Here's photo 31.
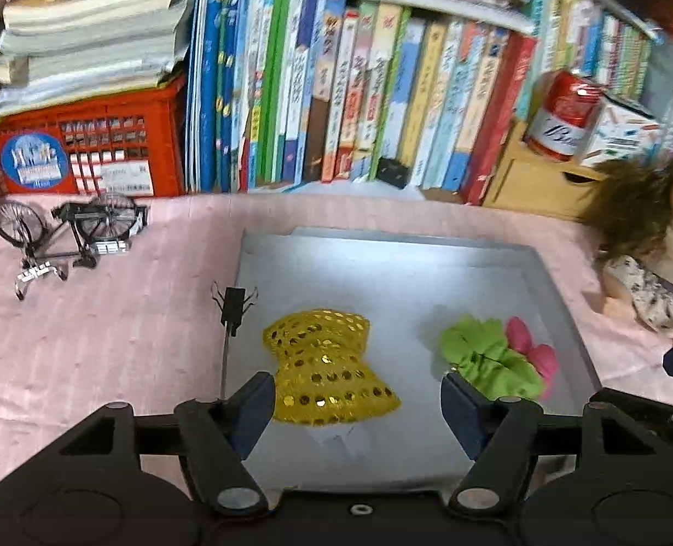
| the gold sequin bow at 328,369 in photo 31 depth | 9.6 inches |
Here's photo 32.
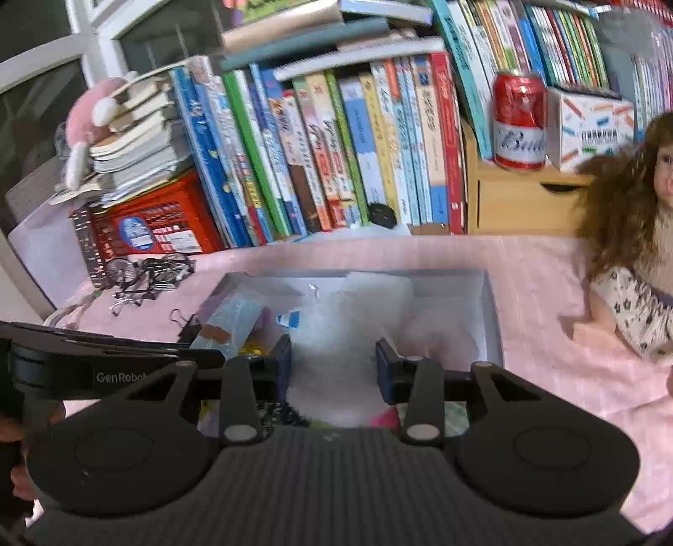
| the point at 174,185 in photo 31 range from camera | 16.2 inches |
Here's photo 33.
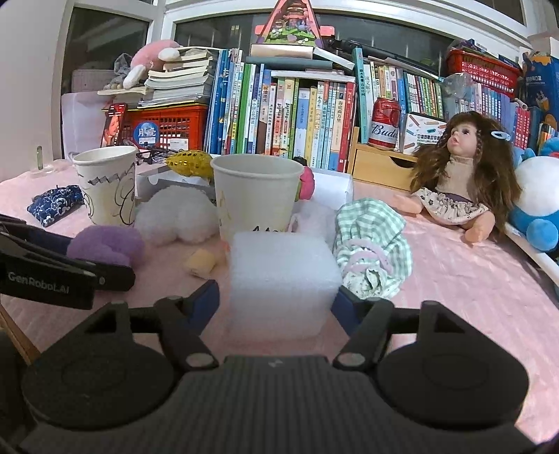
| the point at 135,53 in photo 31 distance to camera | 11.7 inches |
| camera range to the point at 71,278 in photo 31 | 13.1 inches |
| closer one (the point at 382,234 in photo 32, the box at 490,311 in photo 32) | the box at 490,311 in photo 32 |
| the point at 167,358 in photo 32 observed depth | 5.2 inches |
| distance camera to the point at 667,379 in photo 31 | 13.2 inches |
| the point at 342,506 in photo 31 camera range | 2.3 inches |
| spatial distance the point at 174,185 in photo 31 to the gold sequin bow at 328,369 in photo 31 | 11.2 inches |
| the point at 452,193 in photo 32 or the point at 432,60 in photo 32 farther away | the point at 452,193 in photo 32 |
